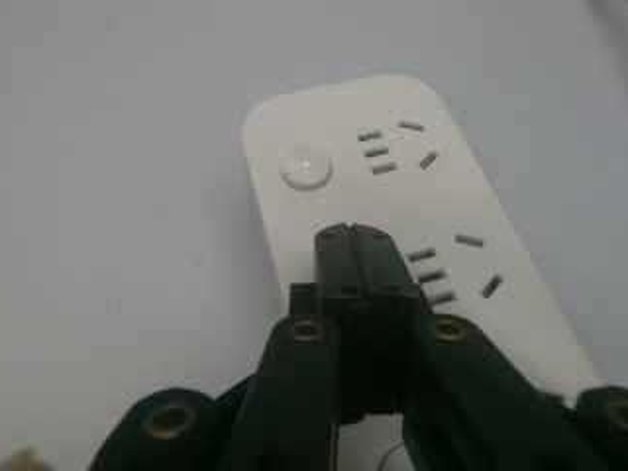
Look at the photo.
[request] distance the round button at (307, 161) and the white power strip at (362, 159)
[cm] Return JSON.
[reply] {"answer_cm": 2}
